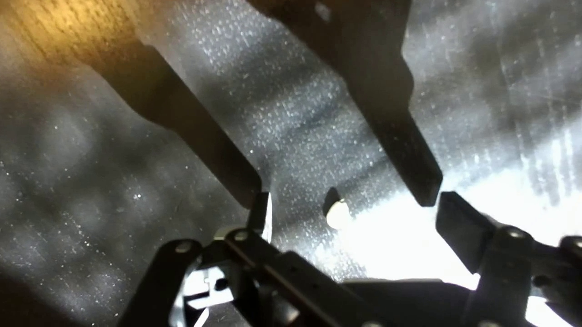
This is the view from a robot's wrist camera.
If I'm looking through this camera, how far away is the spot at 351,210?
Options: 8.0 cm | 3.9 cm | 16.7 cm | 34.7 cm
16.7 cm
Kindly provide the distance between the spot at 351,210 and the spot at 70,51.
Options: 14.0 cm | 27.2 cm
14.0 cm
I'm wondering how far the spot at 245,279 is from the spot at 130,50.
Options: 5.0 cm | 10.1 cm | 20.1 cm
10.1 cm
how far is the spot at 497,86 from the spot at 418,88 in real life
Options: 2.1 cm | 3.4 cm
3.4 cm
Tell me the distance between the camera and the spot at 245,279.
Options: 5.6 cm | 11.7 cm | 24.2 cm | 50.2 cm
11.7 cm
